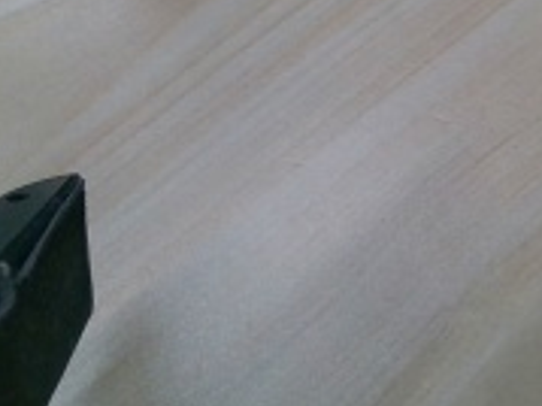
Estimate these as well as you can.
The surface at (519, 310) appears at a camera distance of 0.131 m.
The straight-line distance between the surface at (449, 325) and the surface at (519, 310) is 0.015 m.
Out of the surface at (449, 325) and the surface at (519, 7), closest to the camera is the surface at (449, 325).
